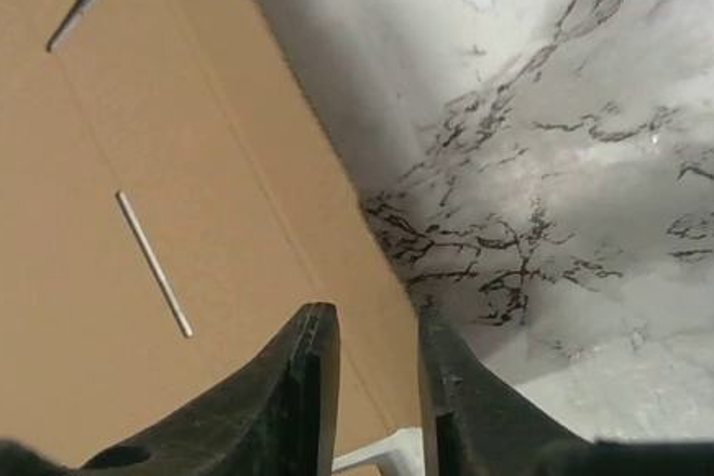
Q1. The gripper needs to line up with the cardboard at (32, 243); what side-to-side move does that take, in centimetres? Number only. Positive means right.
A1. -14.8

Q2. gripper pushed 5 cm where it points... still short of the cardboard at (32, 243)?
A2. yes

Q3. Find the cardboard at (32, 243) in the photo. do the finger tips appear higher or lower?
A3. lower

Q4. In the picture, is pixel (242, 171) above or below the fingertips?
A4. above

